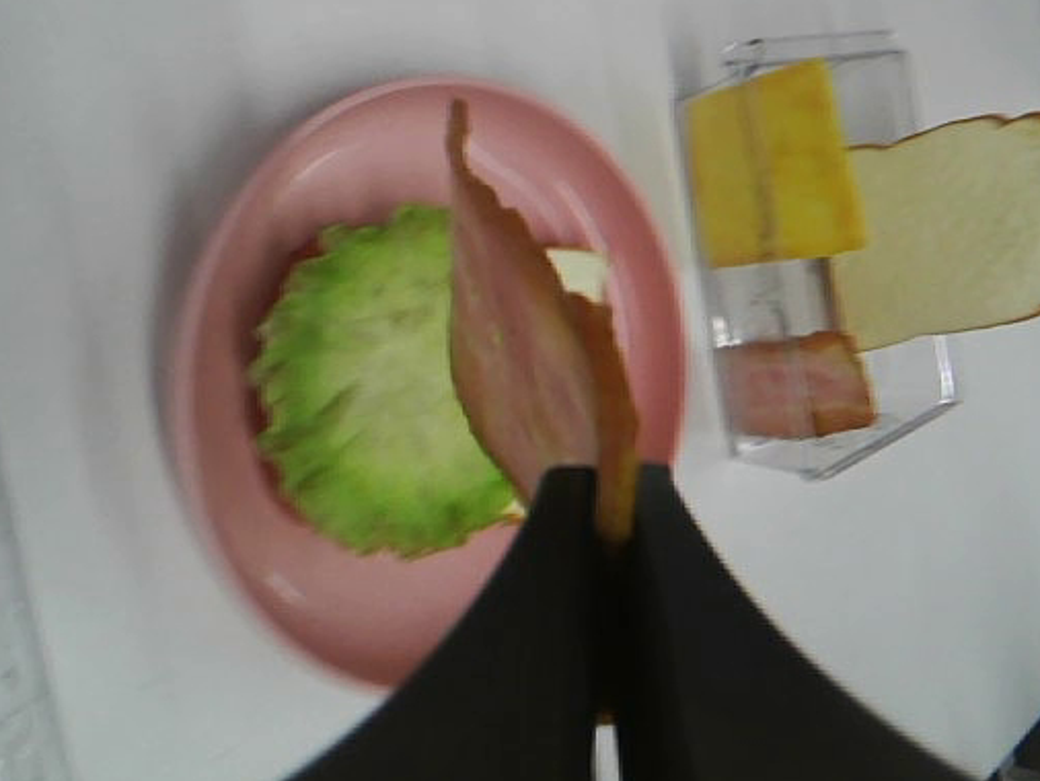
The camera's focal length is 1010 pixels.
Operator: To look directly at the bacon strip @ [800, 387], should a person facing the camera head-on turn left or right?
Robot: left
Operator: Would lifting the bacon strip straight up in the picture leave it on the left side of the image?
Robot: no
